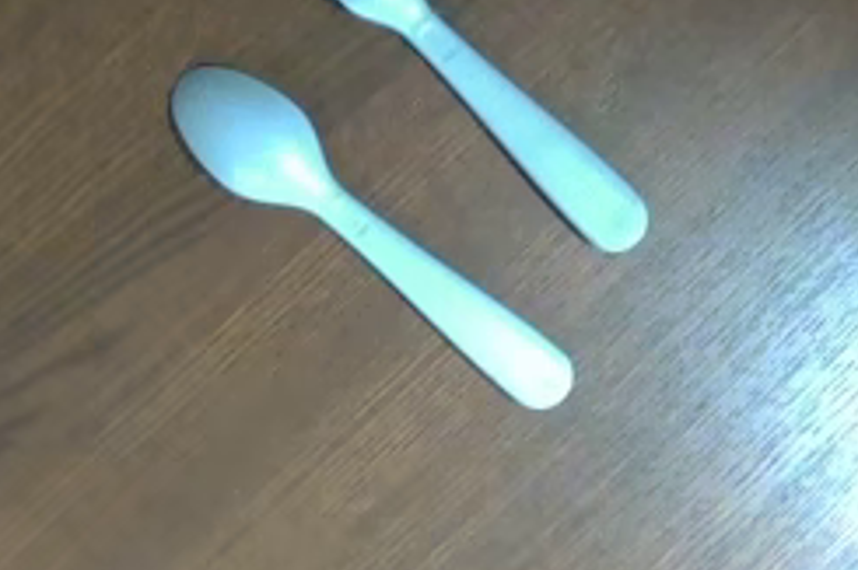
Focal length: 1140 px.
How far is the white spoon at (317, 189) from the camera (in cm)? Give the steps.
Real span ≈ 15.9 cm
Edges: (179, 85), (571, 379)
Span in pixels = sqrt((571 - 179)^2 + (379 - 85)^2) = 490 px
Distance from the camera = focal length * real span / span in pixels = 1140 * 15.9 / 490 = 37.0 cm
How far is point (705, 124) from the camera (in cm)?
37.9
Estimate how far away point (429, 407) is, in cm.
37.7
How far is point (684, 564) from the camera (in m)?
0.393
